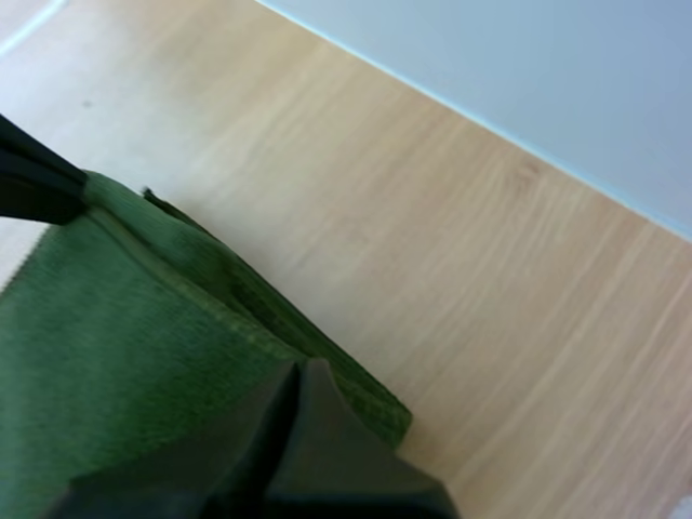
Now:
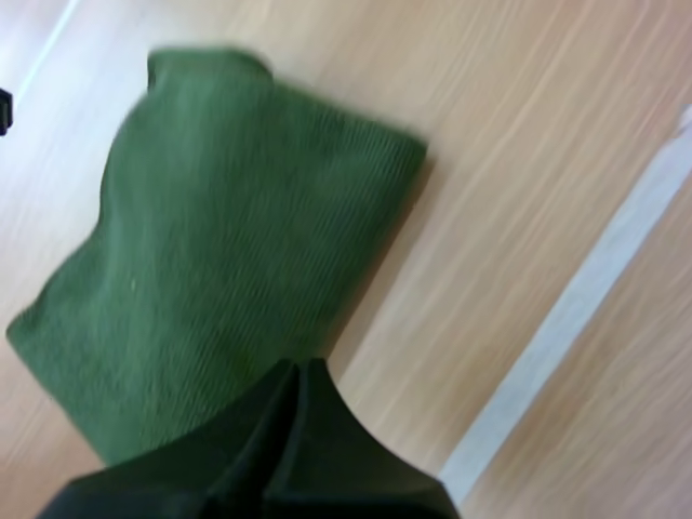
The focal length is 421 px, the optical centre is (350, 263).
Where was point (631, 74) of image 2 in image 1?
[640, 386]
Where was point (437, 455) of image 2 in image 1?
out of view
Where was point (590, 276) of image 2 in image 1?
out of view
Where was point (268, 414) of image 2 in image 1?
on the gripper
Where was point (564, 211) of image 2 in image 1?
out of view
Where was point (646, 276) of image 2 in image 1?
out of view
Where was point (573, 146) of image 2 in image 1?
[574, 456]
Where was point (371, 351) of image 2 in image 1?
out of view
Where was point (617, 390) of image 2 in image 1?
out of view
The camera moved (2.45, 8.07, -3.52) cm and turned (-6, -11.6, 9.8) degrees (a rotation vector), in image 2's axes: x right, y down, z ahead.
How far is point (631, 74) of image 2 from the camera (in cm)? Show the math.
Same point in image 1: (640, 386)
Lens distortion: small
Without the rotation = (640, 386) rotated by (6, 11.6, -9.8) degrees = (797, 291)
Parallax in y = 291 - 74 = 217 px
Pixels from centre = 291 - 263 = 28 px
Depth = (focal length * move down - pixels from centre * move ahead) / parallax = (421 * 8.07 - 28 * (-3.52)) / 217 = (3397.47 - (-98.56)) / 217 = 3496.03 / 217 = 16.1 cm
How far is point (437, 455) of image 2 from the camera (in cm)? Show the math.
Same point in image 1: out of view, so can't triangulate
Depth: about 16.2 cm
